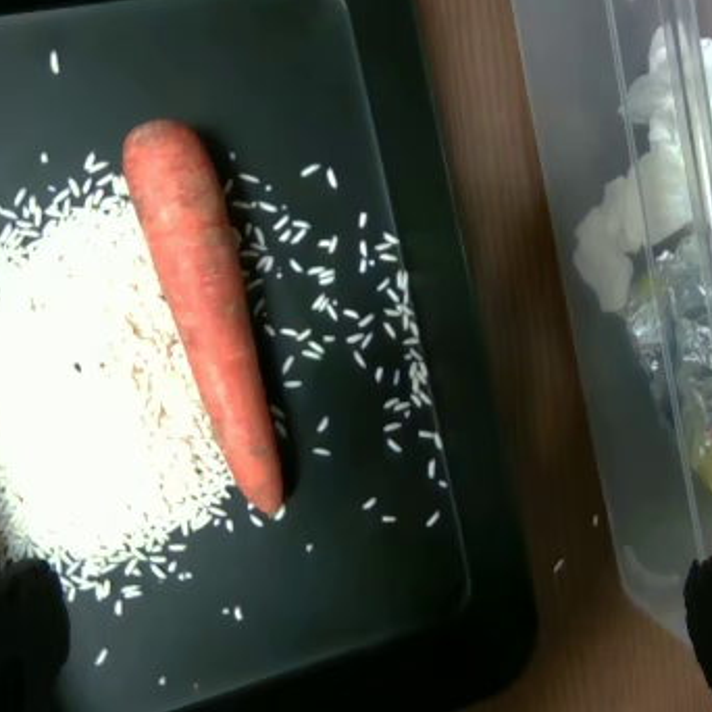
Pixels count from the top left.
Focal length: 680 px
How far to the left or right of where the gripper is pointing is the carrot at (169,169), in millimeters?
64 millimeters to the left

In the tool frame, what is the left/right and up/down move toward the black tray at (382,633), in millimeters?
5 millimeters to the right, then 144 millimeters down

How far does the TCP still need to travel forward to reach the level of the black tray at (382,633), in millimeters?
120 millimeters

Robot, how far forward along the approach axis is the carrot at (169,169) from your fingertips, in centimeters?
14.9 centimeters

